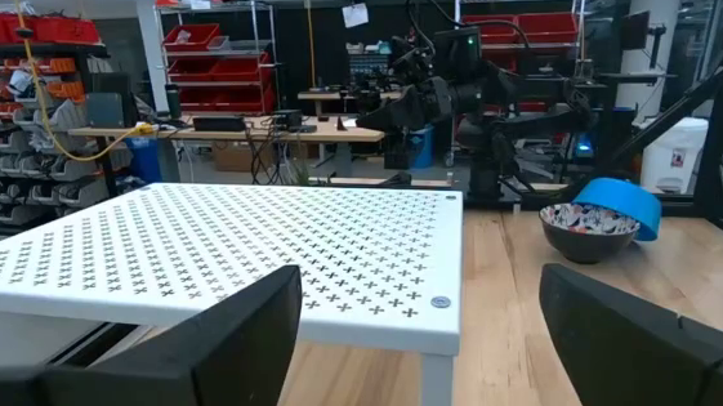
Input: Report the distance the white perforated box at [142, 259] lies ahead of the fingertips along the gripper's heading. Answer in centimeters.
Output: 13.5
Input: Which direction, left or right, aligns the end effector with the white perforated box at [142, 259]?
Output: left
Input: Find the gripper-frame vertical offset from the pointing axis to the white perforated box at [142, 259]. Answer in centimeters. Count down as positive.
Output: 5.9
